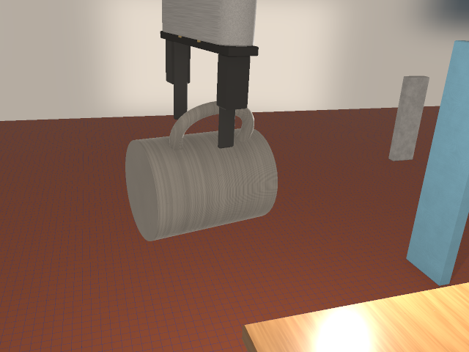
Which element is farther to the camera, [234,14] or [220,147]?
[220,147]

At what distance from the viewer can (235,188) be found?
33.8cm

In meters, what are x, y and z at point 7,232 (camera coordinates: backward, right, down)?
(-2.276, -1.196, 0.296)

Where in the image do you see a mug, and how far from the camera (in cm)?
(199, 177), 32.3 cm

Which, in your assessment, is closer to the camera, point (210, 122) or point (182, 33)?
point (182, 33)

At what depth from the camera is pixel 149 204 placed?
32.5 centimetres

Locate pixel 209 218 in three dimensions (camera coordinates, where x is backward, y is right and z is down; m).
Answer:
(-0.339, -0.019, 0.033)

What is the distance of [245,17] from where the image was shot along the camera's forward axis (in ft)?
0.881

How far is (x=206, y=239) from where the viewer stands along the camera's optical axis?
7.522ft

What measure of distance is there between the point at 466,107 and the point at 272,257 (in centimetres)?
109.7

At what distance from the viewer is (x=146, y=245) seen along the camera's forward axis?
221.2 centimetres

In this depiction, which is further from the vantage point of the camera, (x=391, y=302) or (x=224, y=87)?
(x=391, y=302)

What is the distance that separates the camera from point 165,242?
2247mm

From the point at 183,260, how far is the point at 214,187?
182.8cm

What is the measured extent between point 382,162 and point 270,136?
1.078 m

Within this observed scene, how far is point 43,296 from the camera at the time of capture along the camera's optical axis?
1.803 meters

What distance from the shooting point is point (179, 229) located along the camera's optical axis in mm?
333

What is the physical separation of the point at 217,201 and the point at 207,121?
427.3cm
